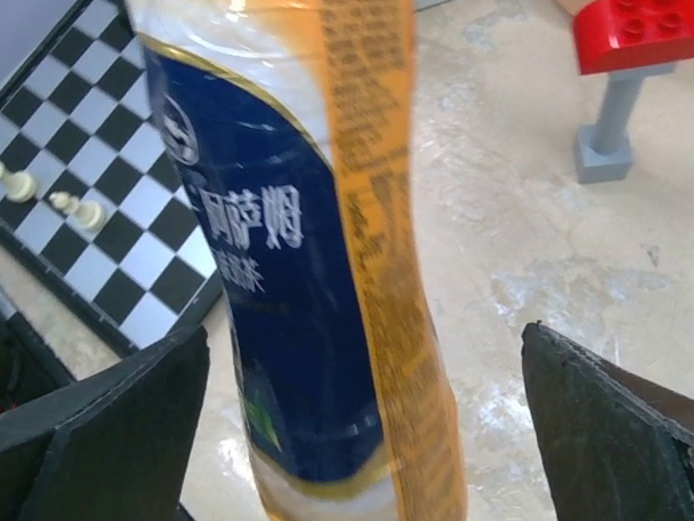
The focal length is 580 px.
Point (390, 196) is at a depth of twelve centimetres.
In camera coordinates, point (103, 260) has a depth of forty-seven centimetres.
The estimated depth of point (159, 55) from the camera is eleven centimetres.
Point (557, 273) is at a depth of forty centimetres.
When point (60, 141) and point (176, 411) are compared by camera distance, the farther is point (60, 141).
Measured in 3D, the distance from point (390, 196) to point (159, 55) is five centimetres.
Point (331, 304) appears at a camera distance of twelve centimetres.
